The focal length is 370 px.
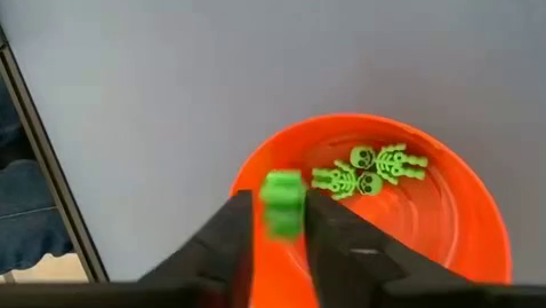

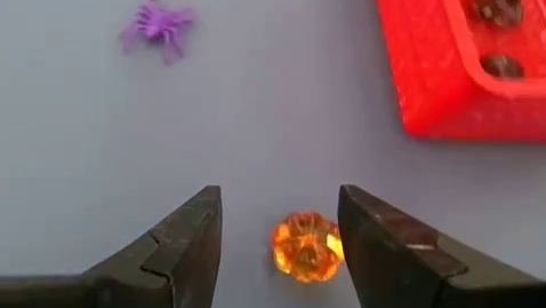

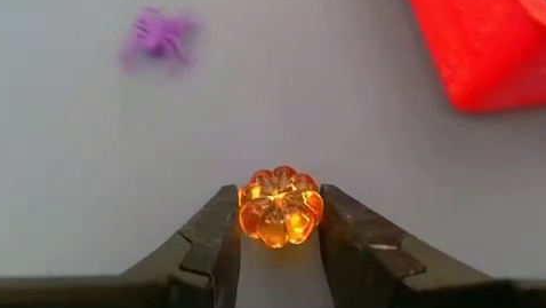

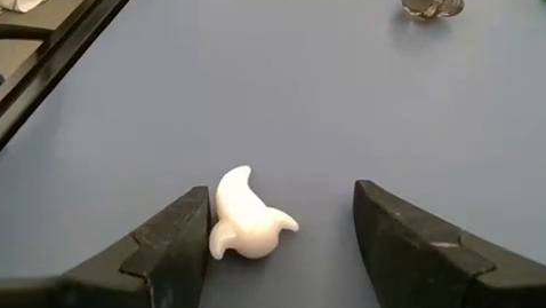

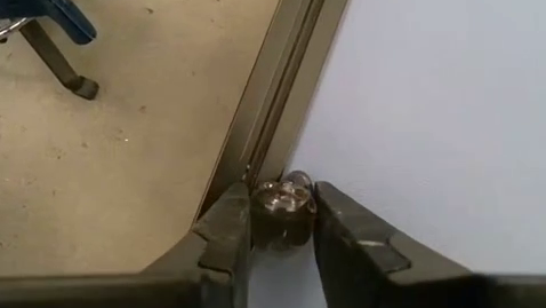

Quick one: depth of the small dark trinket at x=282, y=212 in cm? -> 10.1 cm
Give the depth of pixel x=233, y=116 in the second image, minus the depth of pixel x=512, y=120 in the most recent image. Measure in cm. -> 2.1 cm
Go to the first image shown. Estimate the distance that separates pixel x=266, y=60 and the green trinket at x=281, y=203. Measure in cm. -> 11.5 cm
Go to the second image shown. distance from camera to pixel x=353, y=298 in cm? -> 12.9 cm
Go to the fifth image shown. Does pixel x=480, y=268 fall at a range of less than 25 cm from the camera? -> yes
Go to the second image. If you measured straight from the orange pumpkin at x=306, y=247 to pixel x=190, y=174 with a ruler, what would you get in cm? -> 4.9 cm
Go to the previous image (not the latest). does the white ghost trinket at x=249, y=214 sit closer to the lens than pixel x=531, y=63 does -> yes
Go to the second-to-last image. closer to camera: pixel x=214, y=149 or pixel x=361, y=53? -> pixel x=214, y=149
